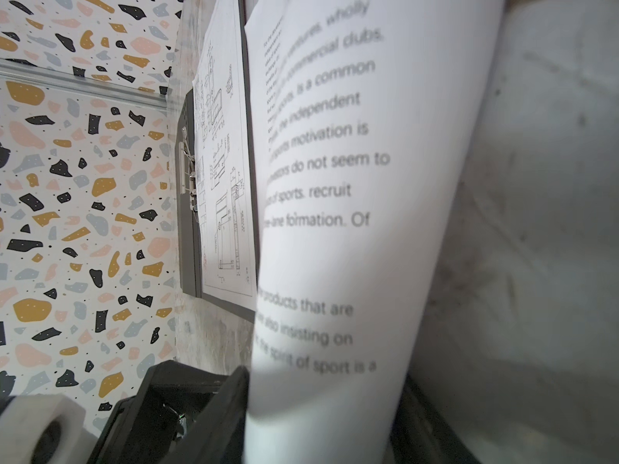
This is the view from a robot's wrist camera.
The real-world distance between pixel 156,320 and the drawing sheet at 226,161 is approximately 71 centimeters.
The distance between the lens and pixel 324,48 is 6 centimeters.
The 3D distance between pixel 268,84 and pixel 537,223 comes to 17 centimeters.
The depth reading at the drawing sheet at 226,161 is 26 centimeters.
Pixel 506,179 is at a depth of 6 centimeters.
